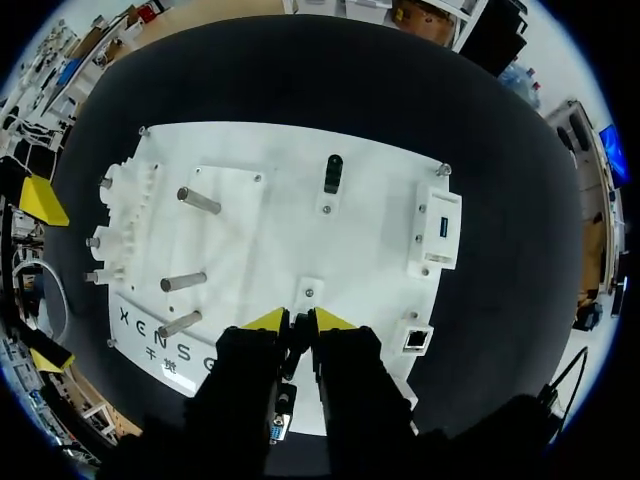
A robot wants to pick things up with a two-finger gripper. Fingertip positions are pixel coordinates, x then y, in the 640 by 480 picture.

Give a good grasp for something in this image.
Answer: [[381, 339], [435, 336]]

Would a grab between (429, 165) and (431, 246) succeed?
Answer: No

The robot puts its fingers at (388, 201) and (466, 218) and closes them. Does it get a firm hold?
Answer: Yes

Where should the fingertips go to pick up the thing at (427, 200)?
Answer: [[396, 217], [458, 253]]

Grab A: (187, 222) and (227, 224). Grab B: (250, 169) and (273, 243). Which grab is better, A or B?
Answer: A

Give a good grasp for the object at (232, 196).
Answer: [[169, 265], [220, 296]]

